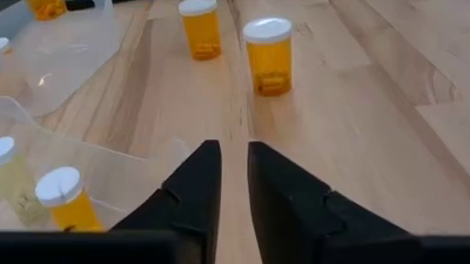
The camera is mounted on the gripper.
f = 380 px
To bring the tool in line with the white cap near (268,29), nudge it right.
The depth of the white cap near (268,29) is 35.3 cm.
